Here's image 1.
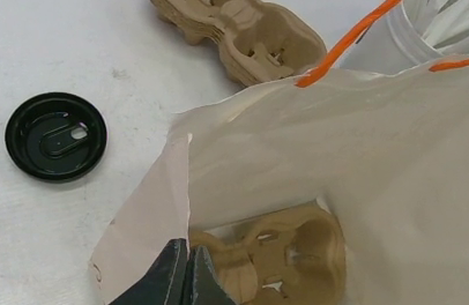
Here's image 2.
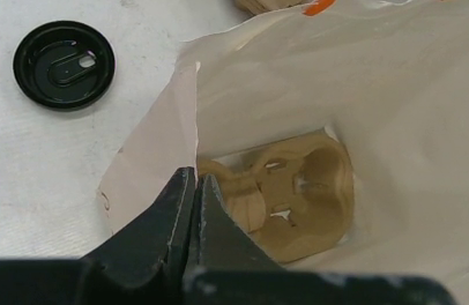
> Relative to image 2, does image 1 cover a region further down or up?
up
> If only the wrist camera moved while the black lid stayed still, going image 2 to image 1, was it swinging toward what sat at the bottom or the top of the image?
the top
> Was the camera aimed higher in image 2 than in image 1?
no
